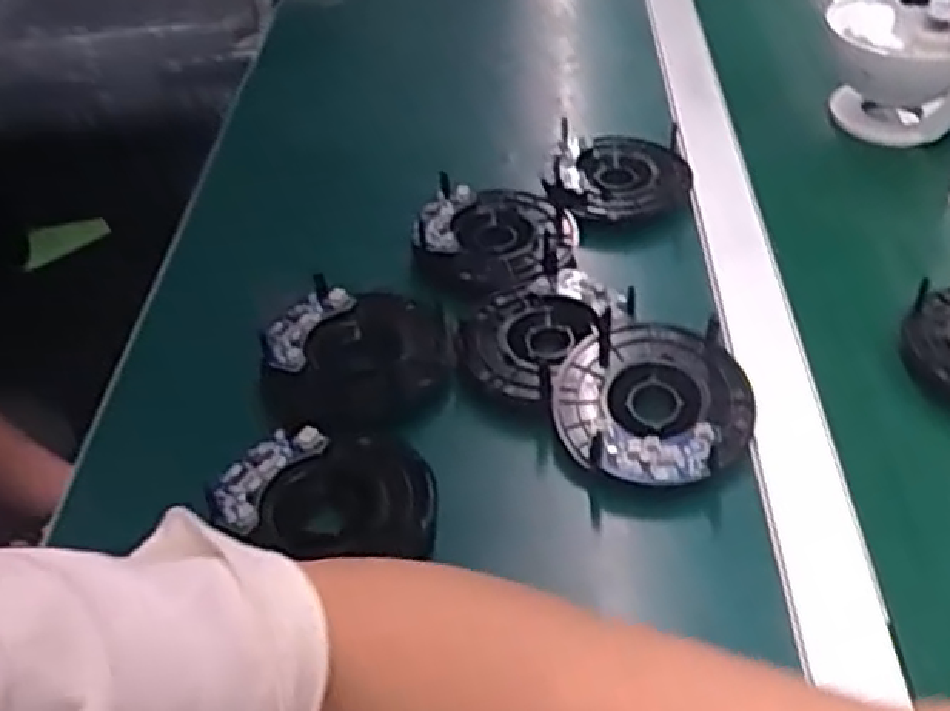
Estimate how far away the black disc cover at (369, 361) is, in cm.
53.5
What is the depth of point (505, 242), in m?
0.609
